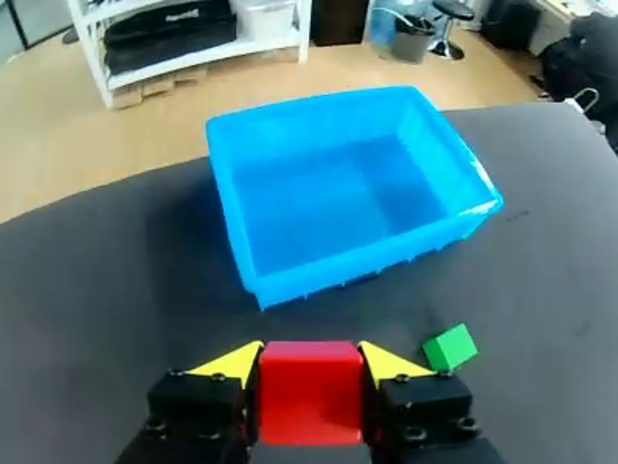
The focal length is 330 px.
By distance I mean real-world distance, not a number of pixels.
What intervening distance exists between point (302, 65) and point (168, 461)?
6.019 ft

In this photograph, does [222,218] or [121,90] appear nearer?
[222,218]

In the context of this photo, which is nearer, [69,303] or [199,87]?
[69,303]

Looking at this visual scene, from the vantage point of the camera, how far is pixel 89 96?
1.464 meters

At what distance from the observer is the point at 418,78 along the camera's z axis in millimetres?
1649

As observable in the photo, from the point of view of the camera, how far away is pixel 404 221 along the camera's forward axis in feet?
1.029

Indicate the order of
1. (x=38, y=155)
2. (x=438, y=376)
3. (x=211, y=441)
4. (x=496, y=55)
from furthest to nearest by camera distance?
1. (x=496, y=55)
2. (x=38, y=155)
3. (x=438, y=376)
4. (x=211, y=441)

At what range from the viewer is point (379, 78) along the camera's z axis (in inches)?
63.35

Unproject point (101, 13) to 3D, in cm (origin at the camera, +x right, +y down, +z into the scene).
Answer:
(-91.2, -95.0, 97.3)

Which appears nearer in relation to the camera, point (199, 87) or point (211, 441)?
point (211, 441)

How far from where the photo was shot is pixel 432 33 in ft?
5.152

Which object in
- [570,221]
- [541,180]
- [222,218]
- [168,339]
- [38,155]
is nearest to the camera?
[168,339]

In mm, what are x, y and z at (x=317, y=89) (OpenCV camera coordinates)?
(42, -711, 1520)

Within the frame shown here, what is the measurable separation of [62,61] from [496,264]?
110.75 inches

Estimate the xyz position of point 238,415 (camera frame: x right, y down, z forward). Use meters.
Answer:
(-0.018, 0.046, 0.072)

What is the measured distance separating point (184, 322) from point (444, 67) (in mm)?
2109

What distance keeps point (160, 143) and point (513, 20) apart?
2614 mm

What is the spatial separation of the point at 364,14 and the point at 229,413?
2.076 metres

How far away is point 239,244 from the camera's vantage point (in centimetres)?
21.5

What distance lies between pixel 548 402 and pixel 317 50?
1.955m

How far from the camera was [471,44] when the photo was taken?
6.677 ft

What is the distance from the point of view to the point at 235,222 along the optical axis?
224 mm

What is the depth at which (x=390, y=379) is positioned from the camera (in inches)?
3.23
